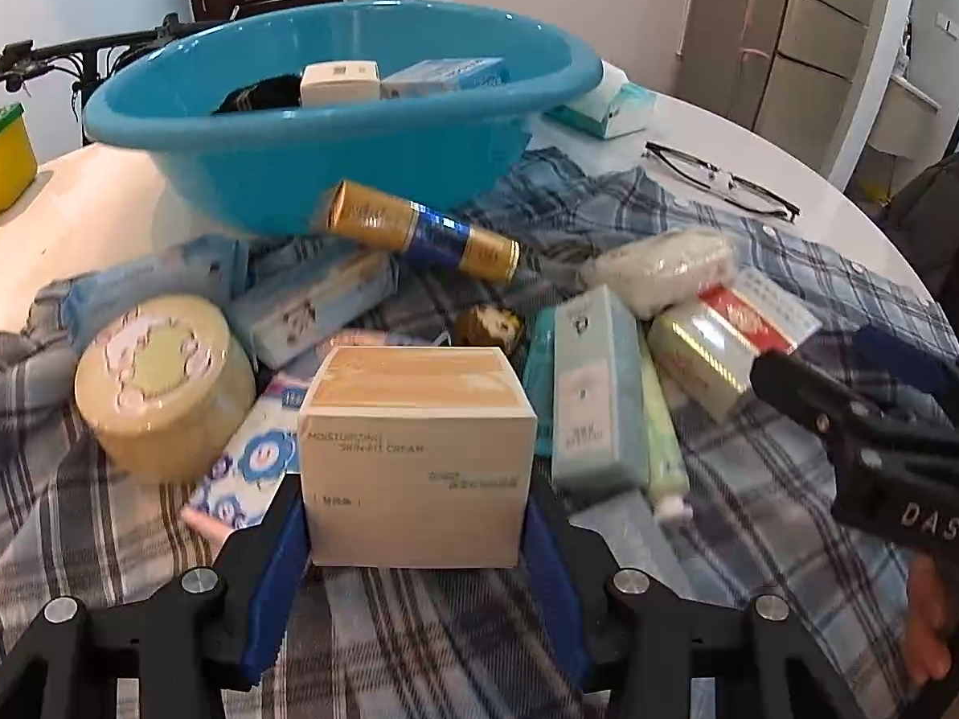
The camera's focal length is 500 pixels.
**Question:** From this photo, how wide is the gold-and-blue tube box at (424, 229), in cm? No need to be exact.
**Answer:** Approximately 2cm

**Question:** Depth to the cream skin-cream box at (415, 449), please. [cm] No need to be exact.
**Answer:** Approximately 10cm

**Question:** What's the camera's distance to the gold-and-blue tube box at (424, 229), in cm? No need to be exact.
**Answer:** Approximately 20cm

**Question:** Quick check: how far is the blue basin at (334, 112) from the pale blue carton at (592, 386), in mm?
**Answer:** Approximately 141mm

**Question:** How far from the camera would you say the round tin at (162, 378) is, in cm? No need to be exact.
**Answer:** Approximately 16cm

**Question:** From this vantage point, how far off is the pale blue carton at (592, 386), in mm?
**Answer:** Approximately 172mm

